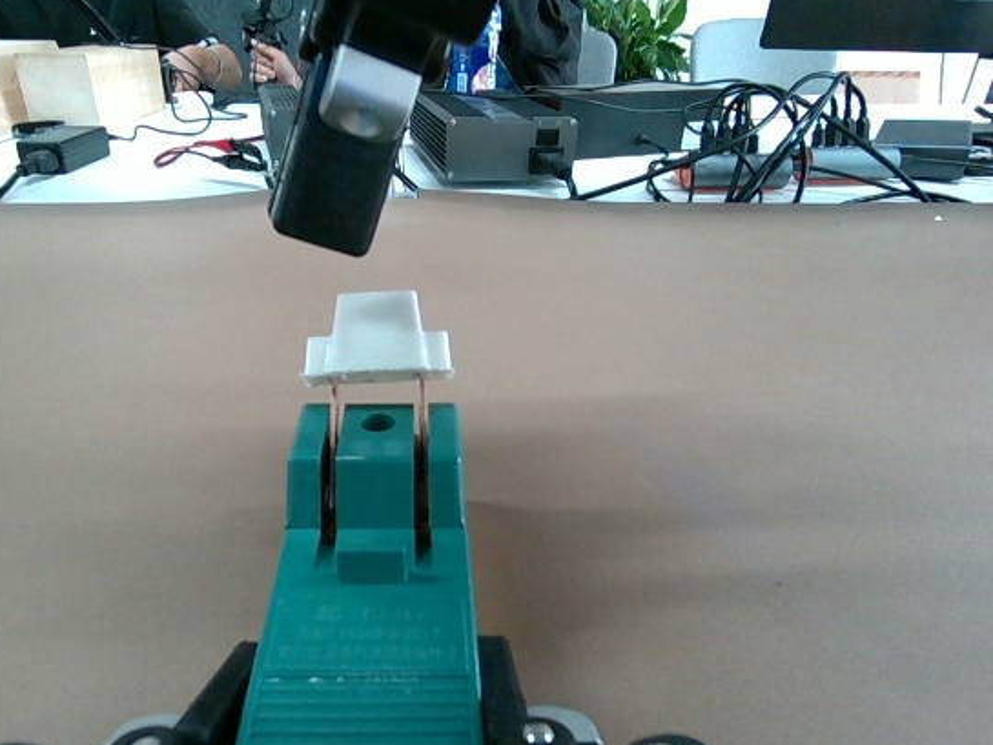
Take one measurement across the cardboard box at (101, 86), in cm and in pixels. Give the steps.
Actual size ≈ 20.0 cm
Edges: (22, 86), (163, 86)
Apparent size = 163 - 22 = 141 px
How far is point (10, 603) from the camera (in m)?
0.188
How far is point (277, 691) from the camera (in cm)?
12.7
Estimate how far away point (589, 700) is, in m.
0.162
